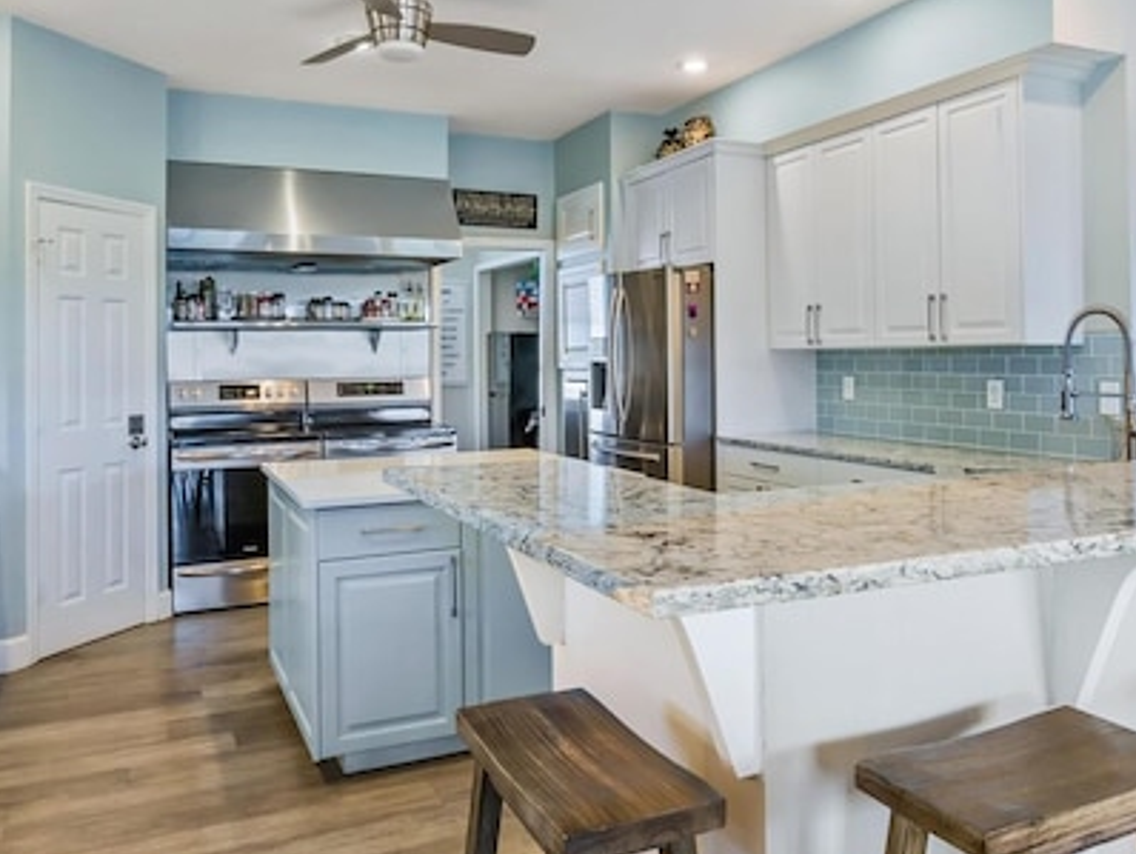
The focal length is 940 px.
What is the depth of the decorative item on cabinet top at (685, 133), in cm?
509.4
